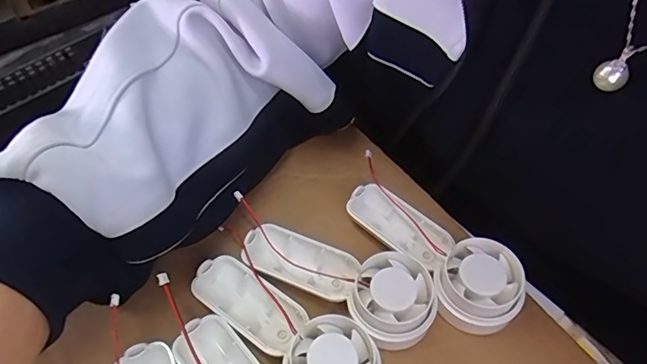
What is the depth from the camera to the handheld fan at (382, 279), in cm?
26.5
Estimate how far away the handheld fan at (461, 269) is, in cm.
27.6
